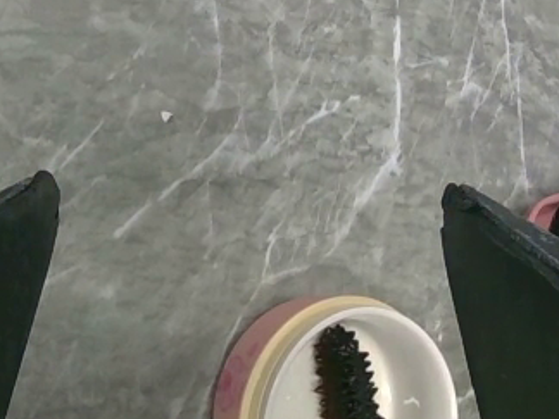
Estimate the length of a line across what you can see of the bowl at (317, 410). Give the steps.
Physical size ≈ 12.0 cm
Edge pixels: (213, 410), (456, 410)
Size in pixels = 456 - 213 = 243 px
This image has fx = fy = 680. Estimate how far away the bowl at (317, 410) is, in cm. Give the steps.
Distance from the camera = focal length * physical size / size in pixels = 680 * 12.0 / 243 = 33.6 cm
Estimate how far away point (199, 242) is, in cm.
34.7
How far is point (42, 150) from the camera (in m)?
0.320
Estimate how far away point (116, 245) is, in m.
0.328
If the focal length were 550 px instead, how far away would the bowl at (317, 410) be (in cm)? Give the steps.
Distance from the camera = focal length * physical size / size in pixels = 550 * 12.0 / 243 = 27.2 cm
